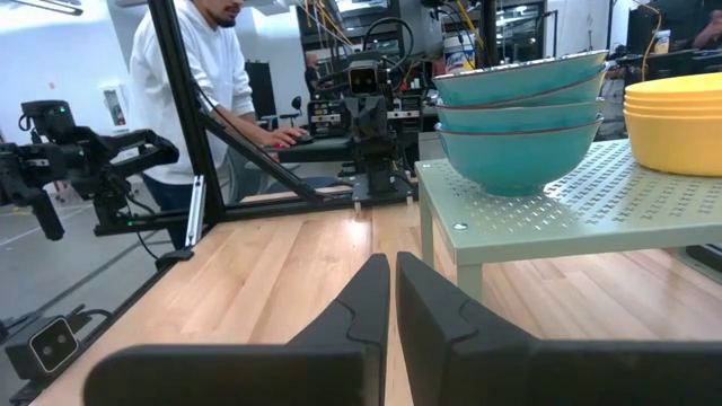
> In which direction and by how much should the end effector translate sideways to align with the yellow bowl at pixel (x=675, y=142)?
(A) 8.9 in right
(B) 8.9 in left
A
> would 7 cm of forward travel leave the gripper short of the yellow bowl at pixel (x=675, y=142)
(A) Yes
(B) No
A
